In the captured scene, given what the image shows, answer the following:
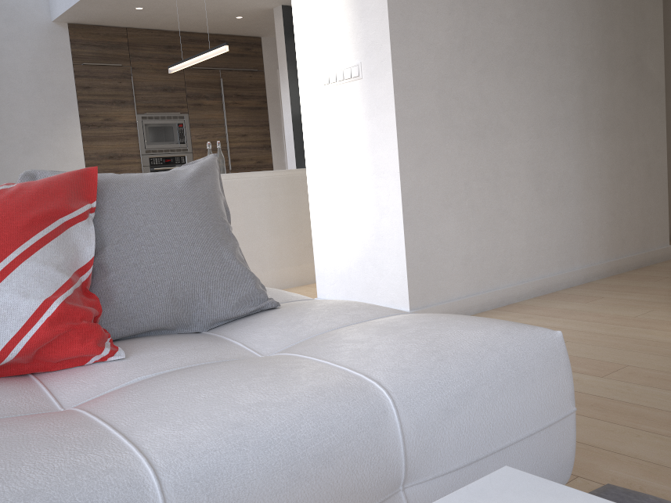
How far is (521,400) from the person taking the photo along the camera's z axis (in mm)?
1329

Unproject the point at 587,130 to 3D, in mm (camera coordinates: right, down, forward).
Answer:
(1532, -737, 4191)

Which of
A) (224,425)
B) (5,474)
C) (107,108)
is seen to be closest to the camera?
(5,474)

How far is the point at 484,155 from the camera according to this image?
11.9 feet

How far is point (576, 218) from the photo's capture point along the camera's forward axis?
415 cm

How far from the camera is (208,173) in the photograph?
6.05ft

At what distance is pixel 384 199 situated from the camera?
3.37 meters

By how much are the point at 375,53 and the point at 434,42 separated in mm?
318

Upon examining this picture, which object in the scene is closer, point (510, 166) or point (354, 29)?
point (354, 29)

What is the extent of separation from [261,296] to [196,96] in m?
6.49

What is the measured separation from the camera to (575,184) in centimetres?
413

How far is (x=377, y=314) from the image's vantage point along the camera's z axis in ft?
5.54

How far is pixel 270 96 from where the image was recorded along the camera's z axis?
842 centimetres

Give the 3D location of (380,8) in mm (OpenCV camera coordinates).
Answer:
(207, -1123, 3219)

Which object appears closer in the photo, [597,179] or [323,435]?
[323,435]

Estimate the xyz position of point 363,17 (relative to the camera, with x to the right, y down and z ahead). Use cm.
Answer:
(14, -112, 332)

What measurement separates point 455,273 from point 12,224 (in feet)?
8.06

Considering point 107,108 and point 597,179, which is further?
point 107,108

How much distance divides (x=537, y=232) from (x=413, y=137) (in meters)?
1.08

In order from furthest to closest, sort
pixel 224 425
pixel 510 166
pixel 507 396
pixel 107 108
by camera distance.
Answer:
pixel 107 108, pixel 510 166, pixel 507 396, pixel 224 425

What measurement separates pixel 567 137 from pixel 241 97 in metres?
4.93

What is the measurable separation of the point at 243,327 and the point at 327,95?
2.21 m

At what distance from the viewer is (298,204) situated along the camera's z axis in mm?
5044
